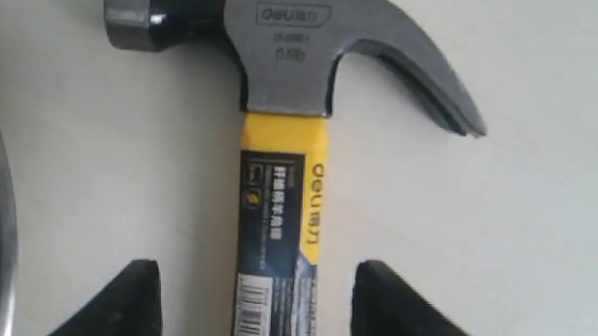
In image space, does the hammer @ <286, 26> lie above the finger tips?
Yes.

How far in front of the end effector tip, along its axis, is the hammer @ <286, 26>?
0.041 m.

